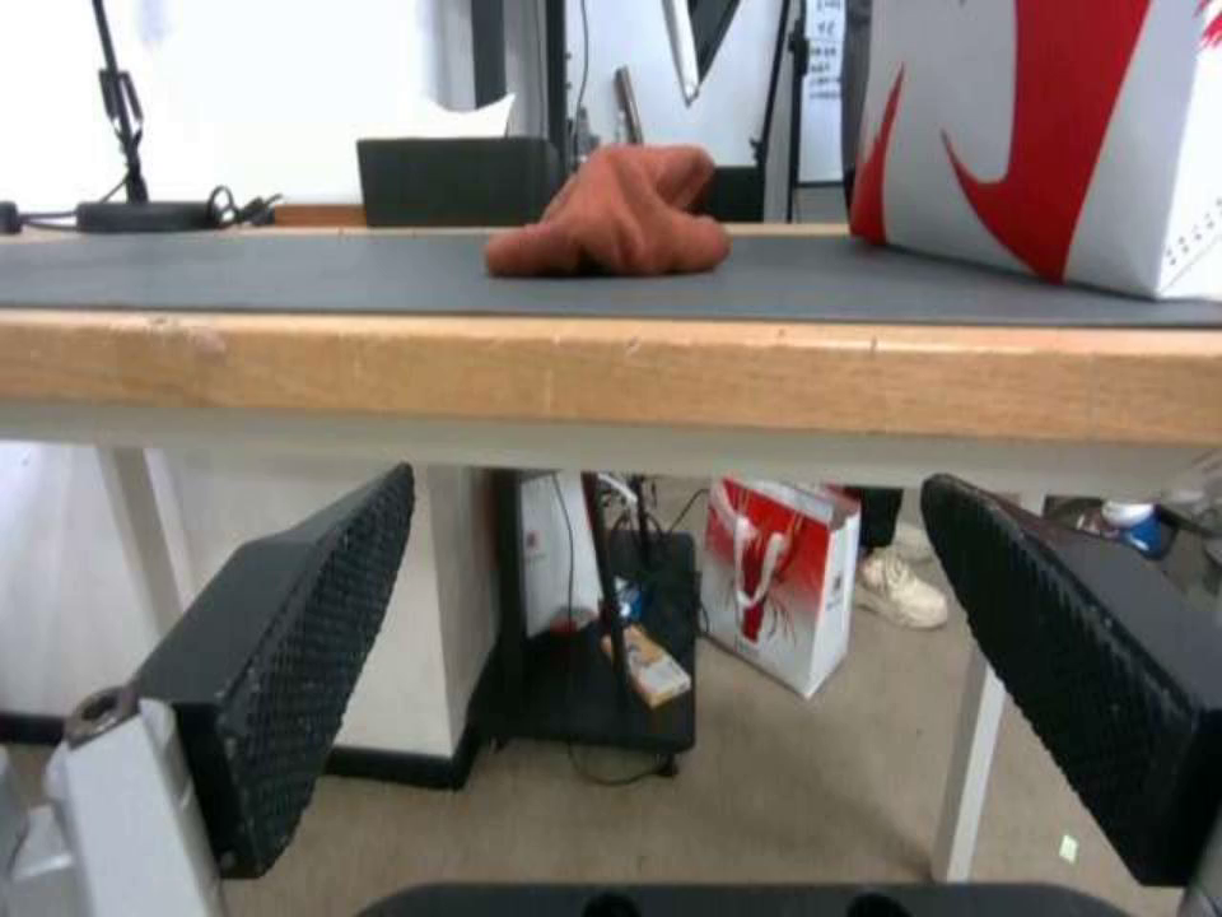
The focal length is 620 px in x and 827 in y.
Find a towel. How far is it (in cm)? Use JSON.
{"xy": [612, 215], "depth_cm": 28.8}
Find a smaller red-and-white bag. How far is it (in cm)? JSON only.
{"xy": [777, 573], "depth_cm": 128.9}
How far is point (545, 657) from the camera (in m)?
1.264
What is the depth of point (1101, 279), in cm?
25.7
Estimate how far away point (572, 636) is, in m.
1.317
